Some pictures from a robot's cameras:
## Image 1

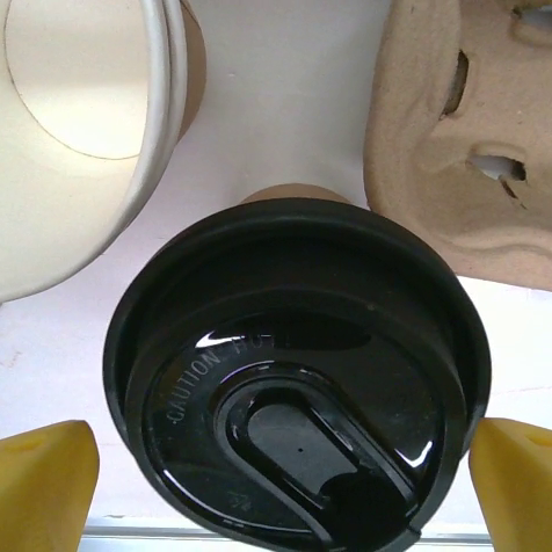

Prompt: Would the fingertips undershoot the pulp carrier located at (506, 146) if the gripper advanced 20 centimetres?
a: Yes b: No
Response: b

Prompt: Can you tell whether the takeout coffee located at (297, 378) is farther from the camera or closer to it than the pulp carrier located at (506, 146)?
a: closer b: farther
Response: a

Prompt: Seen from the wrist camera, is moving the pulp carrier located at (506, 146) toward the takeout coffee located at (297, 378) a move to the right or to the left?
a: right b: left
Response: b

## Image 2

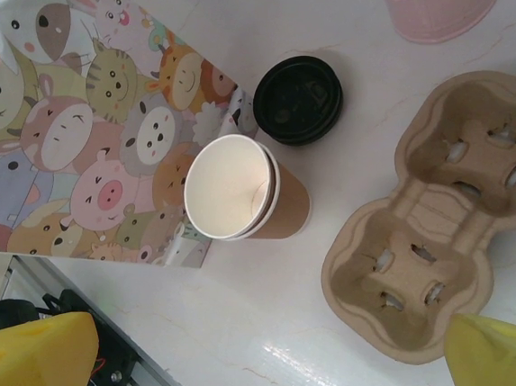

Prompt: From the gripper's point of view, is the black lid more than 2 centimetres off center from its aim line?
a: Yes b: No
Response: a

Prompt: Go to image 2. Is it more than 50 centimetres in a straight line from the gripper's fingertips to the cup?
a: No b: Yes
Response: a

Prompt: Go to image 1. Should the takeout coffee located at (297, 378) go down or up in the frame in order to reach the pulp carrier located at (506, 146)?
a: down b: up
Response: b

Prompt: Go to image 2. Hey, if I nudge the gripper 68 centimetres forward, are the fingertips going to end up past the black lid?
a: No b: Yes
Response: b

